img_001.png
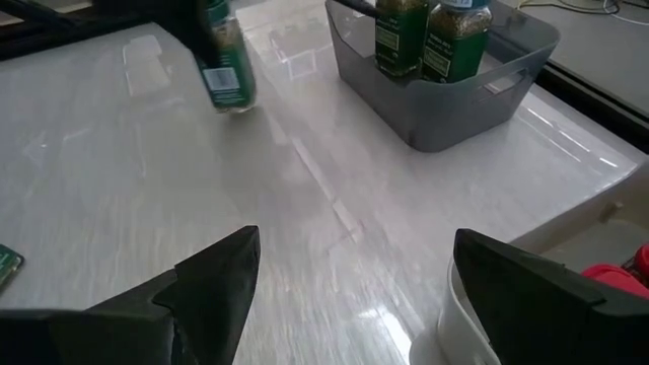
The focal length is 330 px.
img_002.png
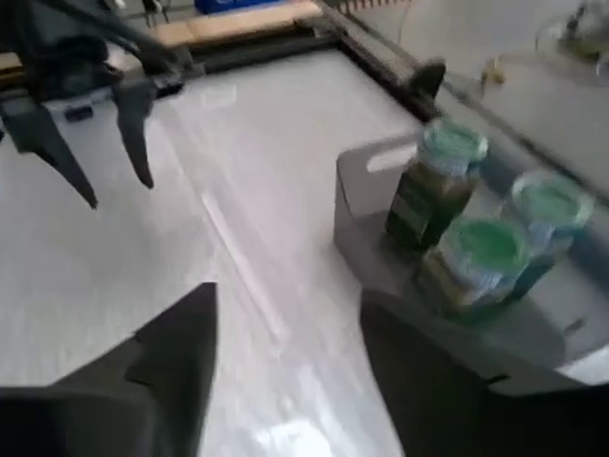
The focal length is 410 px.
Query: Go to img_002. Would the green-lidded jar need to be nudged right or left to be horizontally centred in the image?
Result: Left.
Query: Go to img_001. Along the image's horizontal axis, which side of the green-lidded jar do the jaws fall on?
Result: Left.
